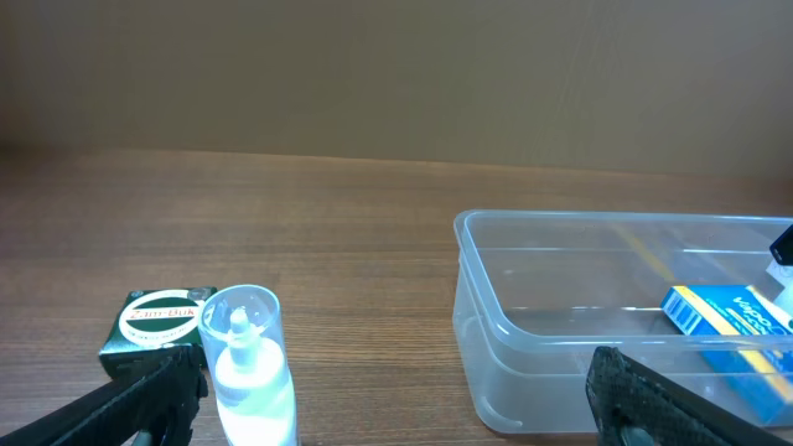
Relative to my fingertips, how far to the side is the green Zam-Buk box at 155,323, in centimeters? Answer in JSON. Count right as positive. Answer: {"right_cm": -17.0}
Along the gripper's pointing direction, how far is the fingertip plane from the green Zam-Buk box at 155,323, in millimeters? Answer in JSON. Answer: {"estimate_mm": 150}
